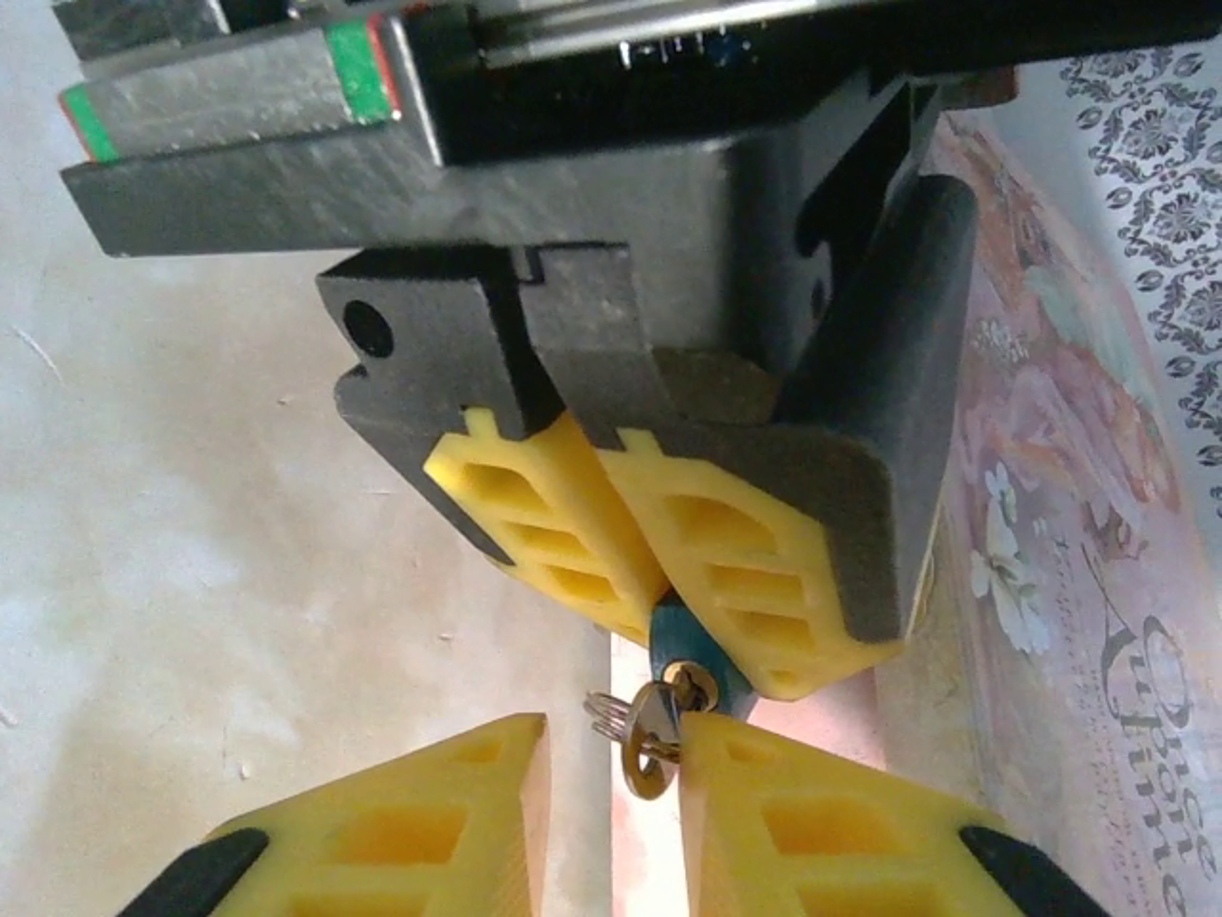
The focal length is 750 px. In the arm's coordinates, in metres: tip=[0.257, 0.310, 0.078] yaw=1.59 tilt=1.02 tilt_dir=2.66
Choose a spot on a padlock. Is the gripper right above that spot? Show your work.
Padlock: pixel (680, 669)
Going straight down, the gripper lands at: (616, 750)
Gap right in the picture ≈ 0.005 m
Gap up in the picture ≈ 0.009 m
Picture right, in the arm's axes = (cos(yaw), sin(yaw)) = (cos(1.59), sin(1.59)) = (-0.019, 1.000)
Picture up, in the arm's axes = (-sin(yaw), cos(yaw)) = (-1.000, -0.019)
Move = gap right × picture right + gap up × picture up = 0.005 × (-0.019, 1.000) + 0.009 × (-1.000, -0.019) = (-0.009, 0.005) m
Target = tip + move = (0.257, 0.310) + (-0.009, 0.005) = (0.248, 0.315) m
Distance to move = √((-0.009)² + 0.005²) = 0.010 m
Lined up (within 0.02 m)? 0.010 < 0.02, so yes
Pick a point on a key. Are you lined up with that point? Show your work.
Key: pixel (650, 738)
Going straight down, the gripper lands at: (616, 750)
Gap right in the picture ≈ 0.003 m
Gap up in the picture ≈ 0.001 m
Picture right, in the arm's axes = (cos(yaw), sin(yaw)) = (cos(1.59), sin(1.59)) = (-0.019, 1.000)
Picture up, in the arm's axes = (-sin(yaw), cos(yaw)) = (-1.000, -0.019)
Move = gap right × picture right + gap up × picture up = 0.003 × (-0.019, 1.000) + 0.001 × (-1.000, -0.019) = (-0.001, 0.003) m
Target = tip + move = (0.257, 0.310) + (-0.001, 0.003) = (0.256, 0.313) m
Distance to move = √((-0.001)² + 0.003²) = 0.003 m
Lined up (within 0.02 m)? 0.003 < 0.02, so yes
